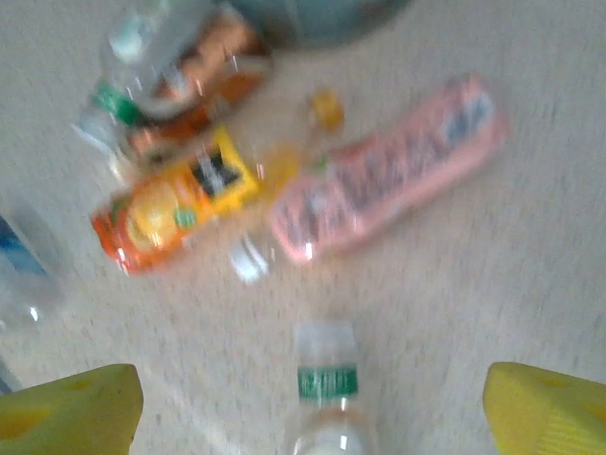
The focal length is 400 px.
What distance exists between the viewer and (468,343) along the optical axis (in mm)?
278

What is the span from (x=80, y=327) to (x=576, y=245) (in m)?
0.40

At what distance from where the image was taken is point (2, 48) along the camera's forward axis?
43.2cm

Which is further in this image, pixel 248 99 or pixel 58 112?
pixel 58 112

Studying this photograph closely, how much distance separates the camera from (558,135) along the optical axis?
300mm

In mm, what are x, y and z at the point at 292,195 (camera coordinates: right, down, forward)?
(-7, -21, 260)

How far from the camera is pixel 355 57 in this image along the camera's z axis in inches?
13.73

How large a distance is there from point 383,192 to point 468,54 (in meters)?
0.17

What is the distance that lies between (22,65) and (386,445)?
0.50 metres

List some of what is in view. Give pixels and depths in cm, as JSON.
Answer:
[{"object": "green-labelled bottle", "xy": [323, 394], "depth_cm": 23.9}]

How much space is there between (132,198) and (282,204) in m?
0.12

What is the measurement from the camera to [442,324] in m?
0.28

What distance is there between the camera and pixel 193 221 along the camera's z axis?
0.961 feet

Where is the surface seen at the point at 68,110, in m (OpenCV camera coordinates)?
(-0.233, -0.116, 0.395)

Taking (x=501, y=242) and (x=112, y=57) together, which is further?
(x=112, y=57)

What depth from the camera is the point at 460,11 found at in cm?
34.0

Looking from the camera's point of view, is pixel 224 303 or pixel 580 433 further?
pixel 224 303

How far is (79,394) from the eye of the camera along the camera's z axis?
0.240ft
